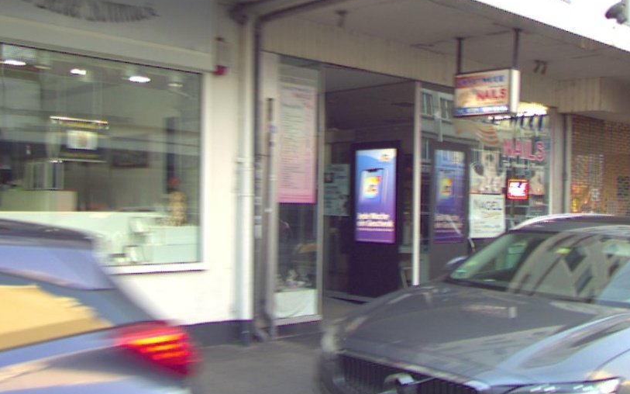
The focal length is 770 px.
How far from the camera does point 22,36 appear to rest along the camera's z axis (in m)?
6.04

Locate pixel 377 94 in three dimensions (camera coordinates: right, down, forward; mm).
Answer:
(903, -1462, 11592)

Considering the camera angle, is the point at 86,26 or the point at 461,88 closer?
the point at 86,26

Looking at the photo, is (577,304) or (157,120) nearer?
(577,304)

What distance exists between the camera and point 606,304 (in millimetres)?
4510

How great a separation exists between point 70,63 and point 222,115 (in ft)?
5.17

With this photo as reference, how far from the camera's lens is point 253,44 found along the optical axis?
781cm

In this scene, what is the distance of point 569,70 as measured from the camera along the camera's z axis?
12034 mm

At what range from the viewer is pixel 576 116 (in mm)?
12744

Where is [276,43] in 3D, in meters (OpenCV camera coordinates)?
(-0.42, -1.56, 8.17)

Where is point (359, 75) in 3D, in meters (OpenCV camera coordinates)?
(0.55, -1.49, 9.99)

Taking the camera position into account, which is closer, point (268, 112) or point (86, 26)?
point (86, 26)

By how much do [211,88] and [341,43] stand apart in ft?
6.42

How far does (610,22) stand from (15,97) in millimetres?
9821

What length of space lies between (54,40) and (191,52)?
1.36m

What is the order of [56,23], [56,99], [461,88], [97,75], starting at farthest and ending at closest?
1. [56,99]
2. [461,88]
3. [97,75]
4. [56,23]

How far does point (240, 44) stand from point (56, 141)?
7.30 feet

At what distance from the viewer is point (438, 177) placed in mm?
10393

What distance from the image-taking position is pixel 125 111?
9172mm

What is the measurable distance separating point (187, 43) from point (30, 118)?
437cm

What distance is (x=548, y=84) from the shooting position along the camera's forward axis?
1220 cm

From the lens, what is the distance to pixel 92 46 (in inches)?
255

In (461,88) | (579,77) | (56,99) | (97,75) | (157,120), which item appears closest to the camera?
(97,75)
